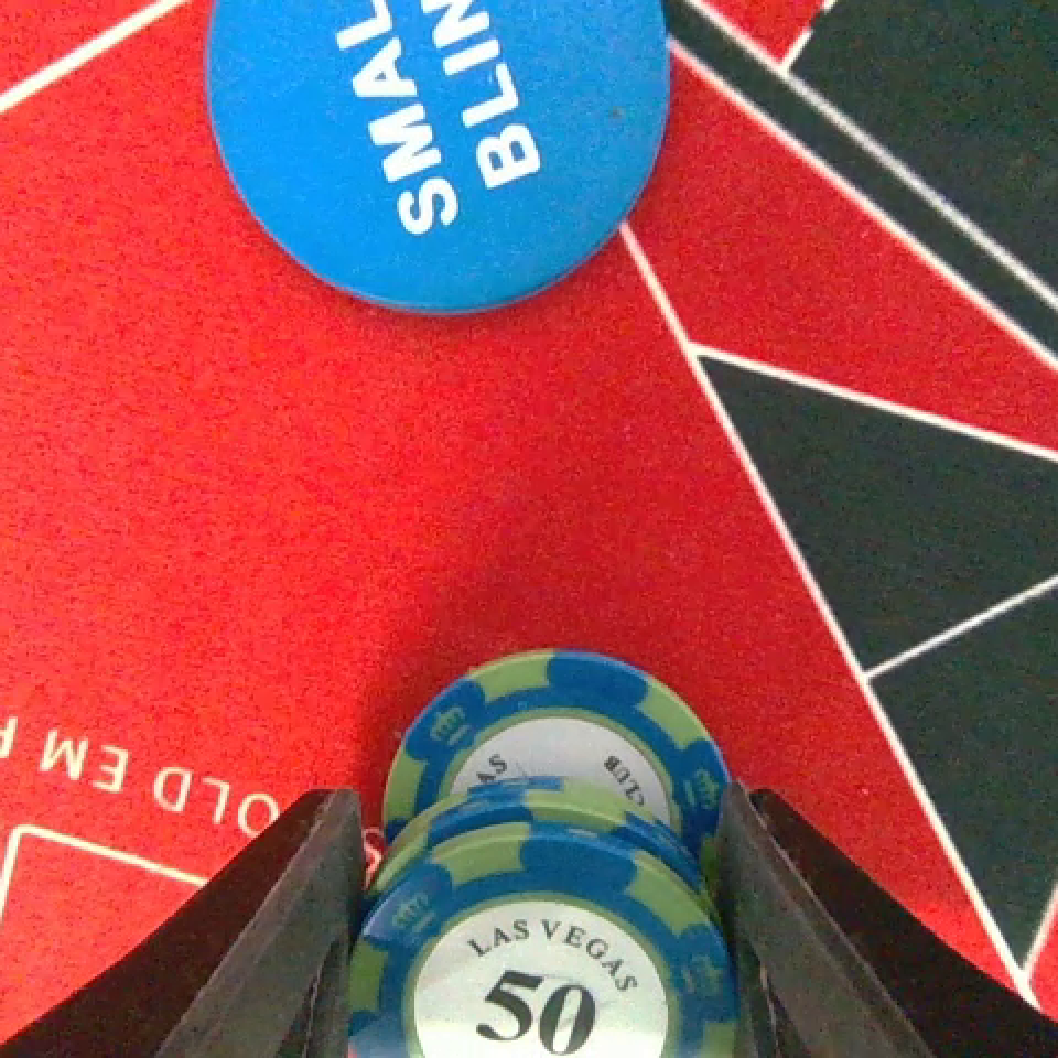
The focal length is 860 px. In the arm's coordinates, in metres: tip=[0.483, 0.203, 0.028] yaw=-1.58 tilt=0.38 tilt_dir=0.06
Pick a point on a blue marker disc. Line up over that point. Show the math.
Blue marker disc: pixel (437, 153)
Going straight down, the gripper lands at: (538, 839)
Error right in the image ≈ -0.011 m
Error up in the image ≈ 0.074 m
Image right, in the arm's axes = (cos(yaw), sin(yaw)) = (cos(-1.58), sin(-1.58)) = (-0.009, -1.000)
Image up, in the arm's axes = (-sin(yaw), cos(yaw)) = (1.000, -0.009)
Move = error right * image right + error up * image up = -0.011 * (-0.009, -1.000) + 0.074 * (1.000, -0.009) = (0.074, 0.010) m
Target = tip + move = (0.483, 0.203) + (0.074, 0.010) = (0.557, 0.213) m
Distance to move = sqrt(0.074^2 + 0.010^2) = 0.075 m
Lined up before the move (within 0.02 m)? 0.075 >= 0.02, so no
